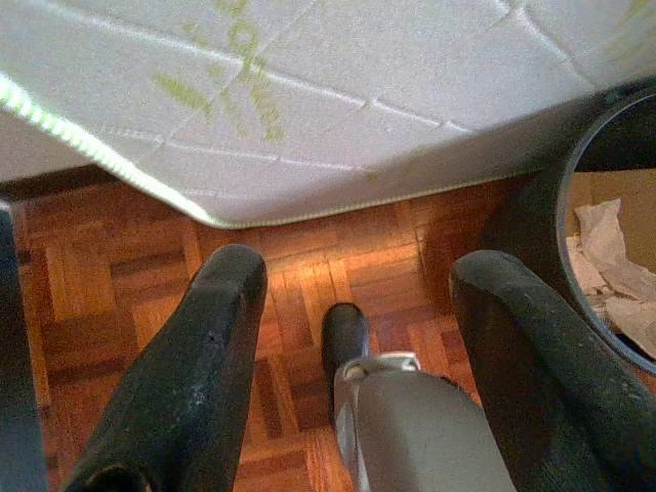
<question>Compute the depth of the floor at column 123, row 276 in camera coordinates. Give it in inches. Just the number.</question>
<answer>25.8</answer>
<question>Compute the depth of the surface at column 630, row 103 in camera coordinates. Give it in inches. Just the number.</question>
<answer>14.4</answer>
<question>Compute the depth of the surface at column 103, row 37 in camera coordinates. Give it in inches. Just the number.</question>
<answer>7.2</answer>
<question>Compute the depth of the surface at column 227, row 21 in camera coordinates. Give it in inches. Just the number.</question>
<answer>7.2</answer>
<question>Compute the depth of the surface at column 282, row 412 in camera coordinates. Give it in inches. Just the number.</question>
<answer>25.1</answer>
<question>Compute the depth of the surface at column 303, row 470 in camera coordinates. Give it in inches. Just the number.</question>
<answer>24.6</answer>
